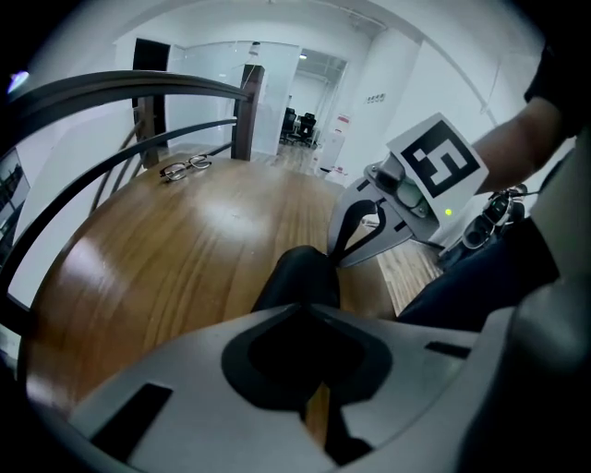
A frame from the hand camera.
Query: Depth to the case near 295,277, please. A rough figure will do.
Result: 13 cm
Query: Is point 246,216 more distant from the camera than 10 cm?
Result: yes
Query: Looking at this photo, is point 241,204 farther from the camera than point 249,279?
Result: yes
